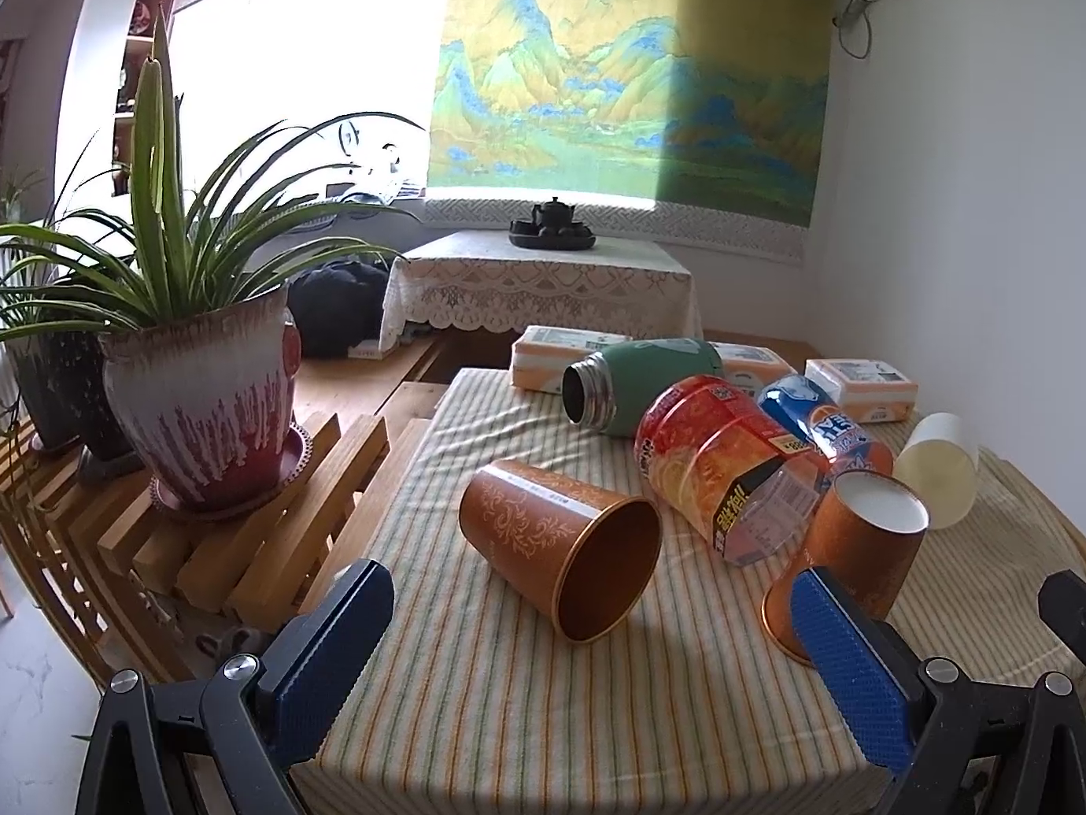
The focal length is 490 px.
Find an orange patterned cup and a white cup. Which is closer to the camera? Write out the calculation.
Orange patterned cup: at (574, 546), depth ~ 18.4 cm
White cup: at (937, 461), depth ~ 29.4 cm
Depths: 18.4 < 29.4
Answer: orange patterned cup
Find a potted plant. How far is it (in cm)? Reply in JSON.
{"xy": [203, 355], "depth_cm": 21.1}
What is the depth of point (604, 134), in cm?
150.6
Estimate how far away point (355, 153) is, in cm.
201.5
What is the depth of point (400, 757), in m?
0.15
